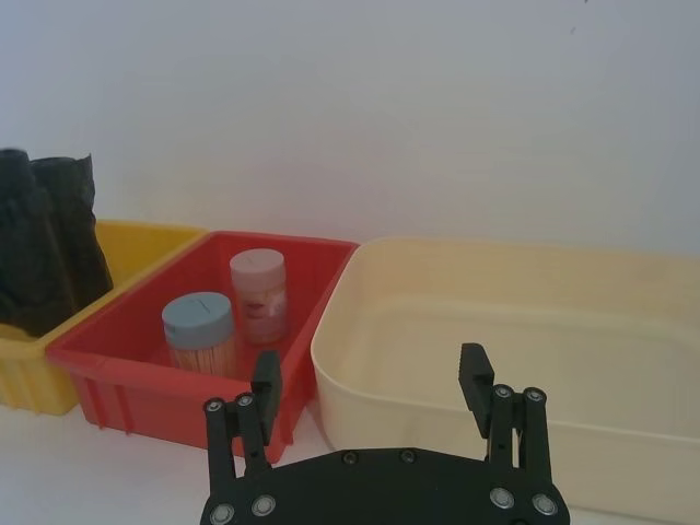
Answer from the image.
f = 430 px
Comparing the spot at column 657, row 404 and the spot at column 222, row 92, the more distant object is the spot at column 222, row 92.
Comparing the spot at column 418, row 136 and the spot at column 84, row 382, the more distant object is the spot at column 418, row 136.
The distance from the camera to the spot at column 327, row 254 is 0.480 meters.
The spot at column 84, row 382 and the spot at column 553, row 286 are 0.437 meters apart.
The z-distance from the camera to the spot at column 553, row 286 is 0.459 meters.
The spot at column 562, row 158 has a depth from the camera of 0.446 meters.
